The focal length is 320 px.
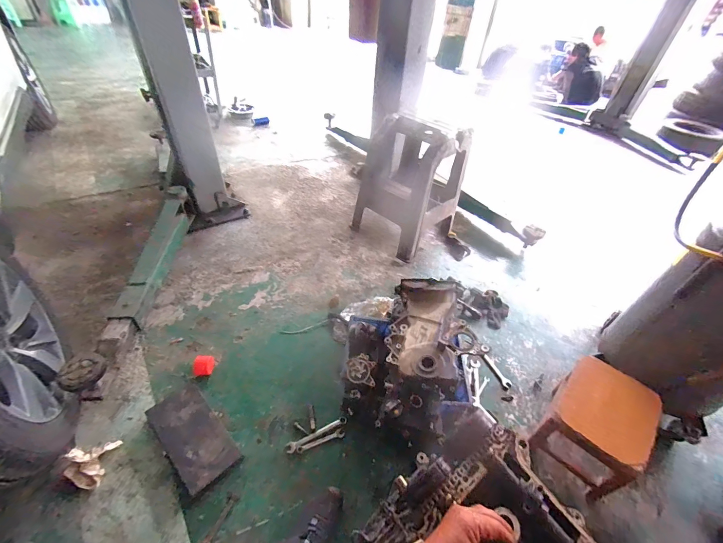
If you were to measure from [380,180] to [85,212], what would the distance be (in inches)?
68.82

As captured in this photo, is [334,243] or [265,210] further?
[265,210]

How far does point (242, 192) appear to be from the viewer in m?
2.021

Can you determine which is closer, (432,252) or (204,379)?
(204,379)

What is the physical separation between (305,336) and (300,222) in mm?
790

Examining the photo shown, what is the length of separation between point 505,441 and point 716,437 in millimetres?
1130

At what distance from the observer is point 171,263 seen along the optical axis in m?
1.449

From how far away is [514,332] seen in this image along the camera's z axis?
1.402m

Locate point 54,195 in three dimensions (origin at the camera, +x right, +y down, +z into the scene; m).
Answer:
(-1.728, -0.426, 1.790)

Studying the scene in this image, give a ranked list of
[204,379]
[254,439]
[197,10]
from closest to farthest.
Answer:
[254,439] → [204,379] → [197,10]

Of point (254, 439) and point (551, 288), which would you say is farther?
point (551, 288)

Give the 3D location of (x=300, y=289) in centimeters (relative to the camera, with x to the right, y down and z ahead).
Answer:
(-28.3, 8.5, 147.6)

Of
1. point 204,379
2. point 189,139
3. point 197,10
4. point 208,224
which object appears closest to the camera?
point 204,379

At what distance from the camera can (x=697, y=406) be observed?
3.363ft

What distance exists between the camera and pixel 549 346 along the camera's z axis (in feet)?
4.461

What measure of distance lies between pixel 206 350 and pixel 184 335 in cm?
12.9

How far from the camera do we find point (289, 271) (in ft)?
5.108

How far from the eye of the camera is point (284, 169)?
7.319 ft

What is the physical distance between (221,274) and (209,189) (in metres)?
0.525

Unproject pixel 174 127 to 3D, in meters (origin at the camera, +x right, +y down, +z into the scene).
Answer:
(-0.867, -0.665, 1.474)

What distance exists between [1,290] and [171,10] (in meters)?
1.149

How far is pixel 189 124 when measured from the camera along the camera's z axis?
4.888 ft

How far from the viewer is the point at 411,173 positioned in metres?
1.701
